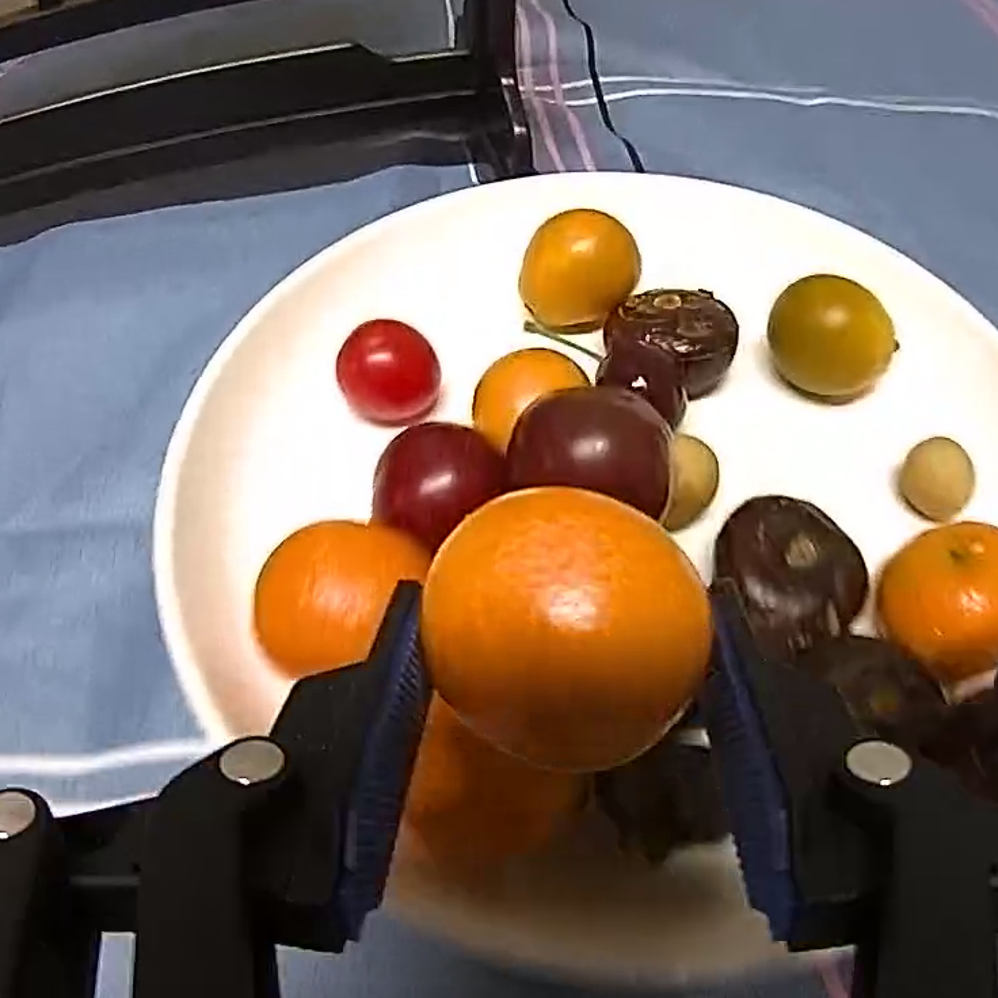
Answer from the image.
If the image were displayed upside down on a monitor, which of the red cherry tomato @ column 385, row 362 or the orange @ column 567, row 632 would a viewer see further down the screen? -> The red cherry tomato
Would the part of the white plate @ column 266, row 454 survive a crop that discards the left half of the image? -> No
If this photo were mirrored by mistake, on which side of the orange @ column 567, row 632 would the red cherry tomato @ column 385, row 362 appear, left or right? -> Right
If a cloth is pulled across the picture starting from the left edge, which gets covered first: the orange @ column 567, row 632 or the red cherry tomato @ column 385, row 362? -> The red cherry tomato
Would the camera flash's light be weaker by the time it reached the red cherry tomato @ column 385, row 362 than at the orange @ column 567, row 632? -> Yes
